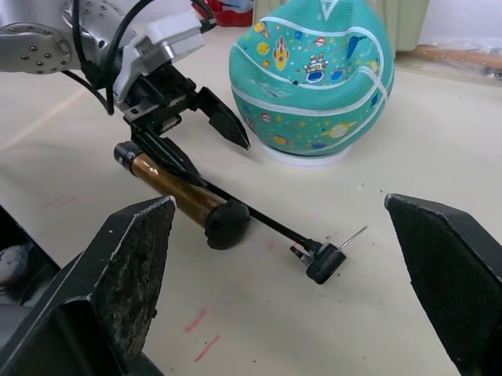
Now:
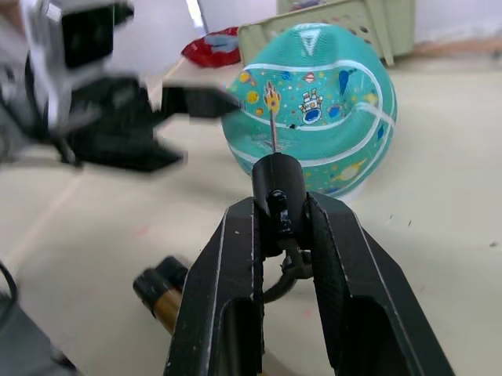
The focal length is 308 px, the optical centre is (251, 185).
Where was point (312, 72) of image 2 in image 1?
[323, 37]
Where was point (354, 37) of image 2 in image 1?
[370, 7]
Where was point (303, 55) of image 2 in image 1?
[318, 18]
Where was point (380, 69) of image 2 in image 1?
[386, 43]
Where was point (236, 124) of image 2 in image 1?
[243, 67]
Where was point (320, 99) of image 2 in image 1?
[326, 62]
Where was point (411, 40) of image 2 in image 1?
[416, 37]
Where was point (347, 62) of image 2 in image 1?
[359, 29]
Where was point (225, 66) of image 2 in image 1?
[235, 27]
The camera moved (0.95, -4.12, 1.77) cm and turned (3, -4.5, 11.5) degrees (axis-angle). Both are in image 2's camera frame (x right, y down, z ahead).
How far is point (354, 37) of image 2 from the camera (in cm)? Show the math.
In image 1: (370, 7)
Lens distortion: small
Without the rotation = (370, 7) rotated by (-3, 4.5, -11.5) degrees = (358, 1)
Disparity in y = 1 − 37 = -36 px
Pixels from centre = 1 − 185 = -184 px
Depth = (focal length × move down − pixels from centre × move ahead) / disparity = (308 × (-4.12) − (-184) × 1.77) / (-36) = (-1268.96 − (-325.68)) / (-36) = -943.28 / (-36) = 26.2 cm
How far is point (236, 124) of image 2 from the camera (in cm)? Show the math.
In image 1: (243, 67)
Lens distortion: small
Without the rotation = (243, 67) rotated by (-3, 4.5, -11.5) degrees = (246, 87)
Disparity in y = 87 − 124 = -37 px
Pixels from centre = 87 − 185 = -98 px
Depth = (focal length × move down − pixels from centre × move ahead) / disparity = (308 × (-4.12) − (-98) × 1.77) / (-37) = (-1268.96 − (-173.46)) / (-37) = -1095.5 / (-37) = 29.6 cm
